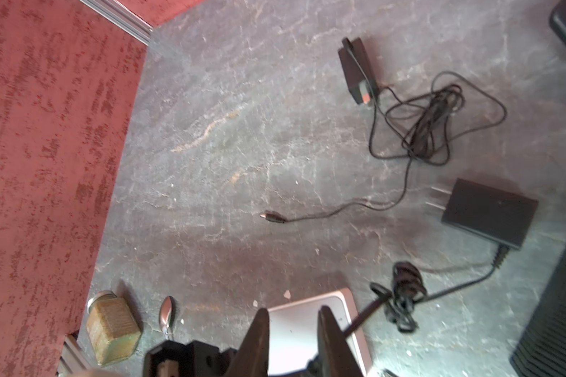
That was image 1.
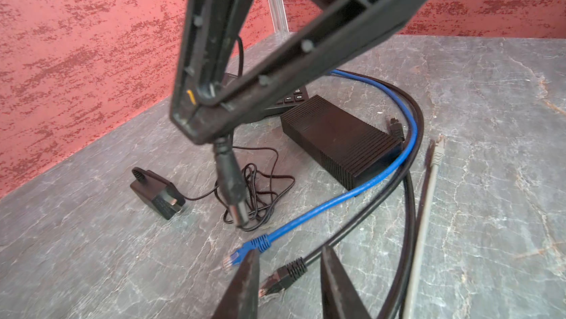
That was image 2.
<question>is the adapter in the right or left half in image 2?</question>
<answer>Left</answer>
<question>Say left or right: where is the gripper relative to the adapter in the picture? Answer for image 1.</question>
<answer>Left</answer>
